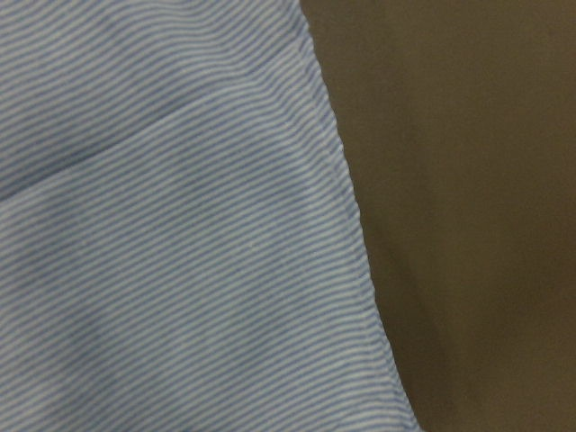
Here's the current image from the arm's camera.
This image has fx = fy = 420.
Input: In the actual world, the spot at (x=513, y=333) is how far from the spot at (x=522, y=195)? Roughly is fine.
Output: 2 inches.
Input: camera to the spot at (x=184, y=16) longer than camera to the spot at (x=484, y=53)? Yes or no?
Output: No.
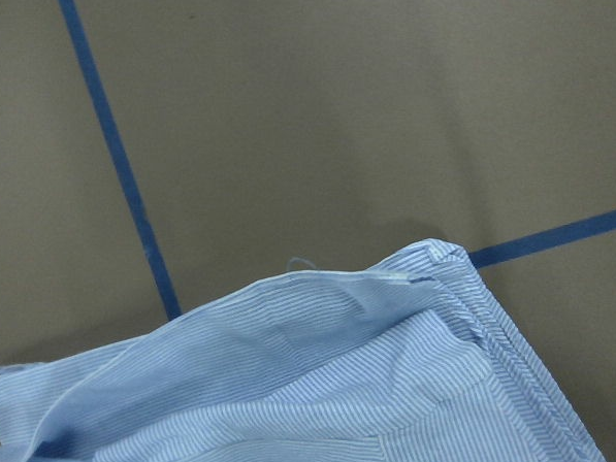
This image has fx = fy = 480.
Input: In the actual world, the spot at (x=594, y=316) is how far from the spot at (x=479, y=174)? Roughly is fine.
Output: 4 inches.
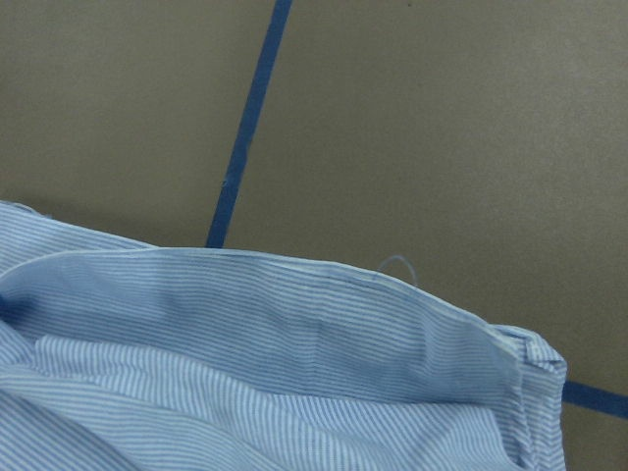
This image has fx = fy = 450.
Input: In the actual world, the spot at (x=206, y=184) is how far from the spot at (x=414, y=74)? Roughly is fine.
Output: 5 inches.
